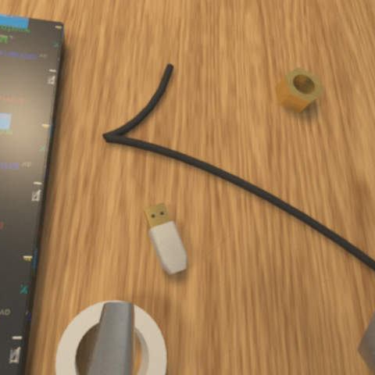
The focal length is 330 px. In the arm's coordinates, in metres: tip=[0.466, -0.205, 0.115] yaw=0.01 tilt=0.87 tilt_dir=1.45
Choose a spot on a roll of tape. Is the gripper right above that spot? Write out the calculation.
Roll of tape: pixel (90, 318)
Where the gripper would land, going straight down: (170, 324)
Gap right in the picture ≈ -0.041 m
Gap up in the picture ≈ 0.002 m
Picture right, in the arm's axes = (cos(yaw), sin(yaw)) = (cos(0.01), sin(0.01)) = (1.000, 0.010)
Picture up, in the arm's axes = (-sin(yaw), cos(yaw)) = (-0.010, 1.000)
Move = gap right × picture right + gap up × picture up = -0.041 × (1.000, 0.010) + 0.002 × (-0.010, 1.000) = (-0.041, 0.002) m
Goal = tip + move = (0.466, -0.205) + (-0.041, 0.002) = (0.425, -0.203) m
Distance to move = √((-0.041)² + 0.002²) = 0.041 m
Lined up (within 0.02 m)? 0.041 ≥ 0.02, so no
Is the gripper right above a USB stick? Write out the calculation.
USB stick: pixel (165, 239)
Where the gripper would land, going straight down: (170, 324)
Gap right in the picture ≈ -0.004 m
Gap up in the picture ≈ 0.041 m
Picture right, in the arm's axes = (cos(yaw), sin(yaw)) = (cos(0.01), sin(0.01)) = (1.000, 0.010)
Picture up, in the arm's axes = (-sin(yaw), cos(yaw)) = (-0.010, 1.000)
Move = gap right × picture right + gap up × picture up = -0.004 × (1.000, 0.010) + 0.041 × (-0.010, 1.000) = (-0.004, 0.041) m
Goal = tip + move = (0.466, -0.205) + (-0.004, 0.041) = (0.462, -0.164) m
Distance to move = √((-0.004)² + 0.041²) = 0.041 m
Lined up (within 0.02 m)? 0.041 ≥ 0.02, so no
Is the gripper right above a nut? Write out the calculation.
Nut: pixel (303, 85)
Where the gripper would land, going straight down: (170, 324)
Gap right in the picture ≈ 0.100 m
Gap up in the picture ≈ 0.159 m
Picture right, in the arm's axes = (cos(yaw), sin(yaw)) = (cos(0.01), sin(0.01)) = (1.000, 0.010)
Picture up, in the arm's axes = (-sin(yaw), cos(yaw)) = (-0.010, 1.000)
Move = gap right × picture right + gap up × picture up = 0.100 × (1.000, 0.010) + 0.159 × (-0.010, 1.000) = (0.098, 0.160) m
Goal = tip + move = (0.466, -0.205) + (0.098, 0.160) = (0.564, -0.045) m
Distance to move = √(0.098² + 0.160²) = 0.188 m
Lined up (within 0.02 m)? 0.188 ≥ 0.02, so no
